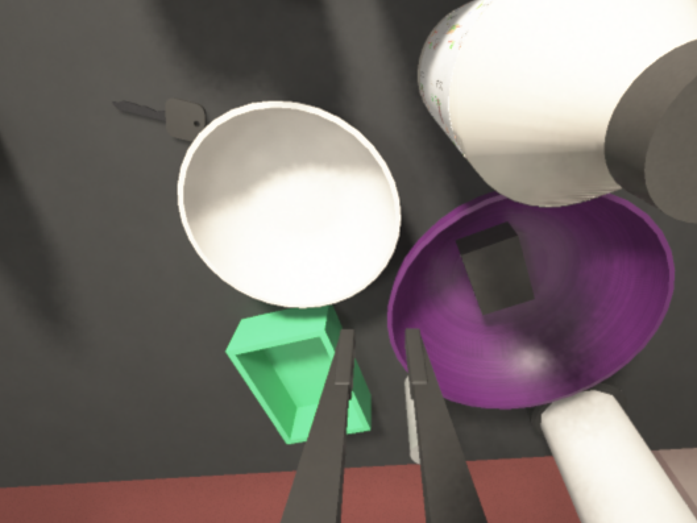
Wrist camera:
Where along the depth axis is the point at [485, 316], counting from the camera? It's roughly 30.7 centimetres from the lens.
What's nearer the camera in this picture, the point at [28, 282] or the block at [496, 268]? It looks like the block at [496, 268] is nearer.
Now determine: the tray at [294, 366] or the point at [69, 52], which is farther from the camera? I think the tray at [294, 366].
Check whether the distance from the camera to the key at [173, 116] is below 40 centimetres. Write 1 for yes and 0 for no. 1
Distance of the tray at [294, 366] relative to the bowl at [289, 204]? My estimate is 16.5 centimetres.
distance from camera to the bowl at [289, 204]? Roughly 26.9 centimetres from the viewpoint.
